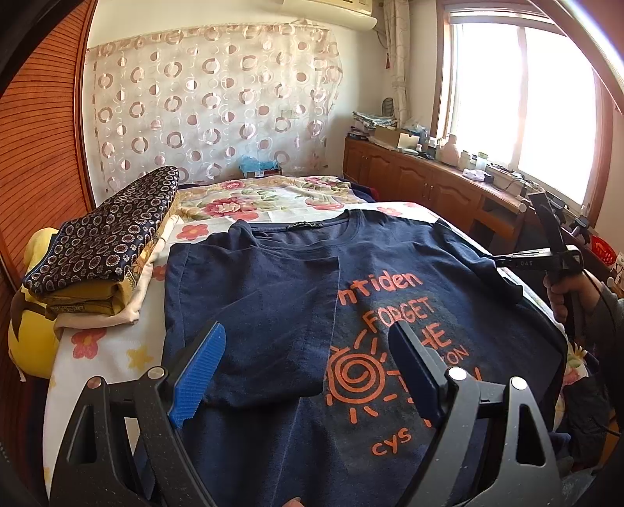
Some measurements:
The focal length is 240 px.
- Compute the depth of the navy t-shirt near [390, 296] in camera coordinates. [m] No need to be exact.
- Somewhere near 0.25 m.
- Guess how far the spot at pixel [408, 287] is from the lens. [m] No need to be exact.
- 0.27 m.
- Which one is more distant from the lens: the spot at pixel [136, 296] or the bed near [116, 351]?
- It would be the spot at pixel [136, 296].
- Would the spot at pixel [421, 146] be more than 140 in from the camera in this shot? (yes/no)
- No
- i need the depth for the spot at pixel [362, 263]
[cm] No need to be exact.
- I'd estimate 30 cm.
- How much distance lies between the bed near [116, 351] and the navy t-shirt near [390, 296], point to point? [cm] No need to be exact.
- 29 cm
